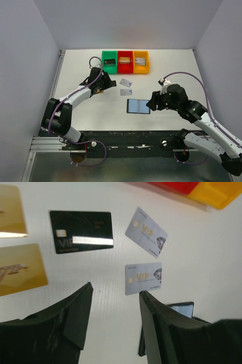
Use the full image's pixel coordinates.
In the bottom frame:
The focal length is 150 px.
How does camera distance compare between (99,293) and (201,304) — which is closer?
(99,293)

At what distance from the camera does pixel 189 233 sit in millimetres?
323

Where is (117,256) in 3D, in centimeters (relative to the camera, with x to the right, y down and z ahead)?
(-0.8, -2.9, 23.9)

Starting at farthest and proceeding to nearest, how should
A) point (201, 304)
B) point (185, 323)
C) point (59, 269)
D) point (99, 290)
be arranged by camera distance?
point (201, 304) → point (99, 290) → point (59, 269) → point (185, 323)

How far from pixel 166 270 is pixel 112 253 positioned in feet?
0.425

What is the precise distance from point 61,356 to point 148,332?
5.8 centimetres

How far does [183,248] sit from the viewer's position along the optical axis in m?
0.322

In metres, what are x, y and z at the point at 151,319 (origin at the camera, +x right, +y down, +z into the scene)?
(0.018, 0.028, 0.093)

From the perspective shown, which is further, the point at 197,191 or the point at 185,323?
the point at 197,191

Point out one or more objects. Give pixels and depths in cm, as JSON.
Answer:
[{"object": "gold cards", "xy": [21, 269], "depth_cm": 17.5}]

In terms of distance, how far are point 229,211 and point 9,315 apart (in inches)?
20.70

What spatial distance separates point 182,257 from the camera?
32.4 cm

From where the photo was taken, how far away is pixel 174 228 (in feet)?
0.974

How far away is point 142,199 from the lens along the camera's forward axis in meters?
0.246

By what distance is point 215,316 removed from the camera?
44.8 centimetres

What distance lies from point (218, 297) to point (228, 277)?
72 millimetres

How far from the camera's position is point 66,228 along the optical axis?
0.635 ft

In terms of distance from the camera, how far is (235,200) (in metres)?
0.399
